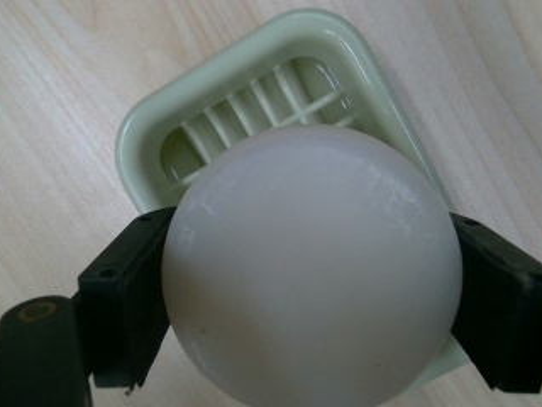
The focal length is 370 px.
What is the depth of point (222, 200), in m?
0.07
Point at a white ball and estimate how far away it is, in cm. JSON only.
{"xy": [312, 268], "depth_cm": 7.4}
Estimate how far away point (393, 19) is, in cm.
13.1
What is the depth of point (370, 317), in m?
0.07
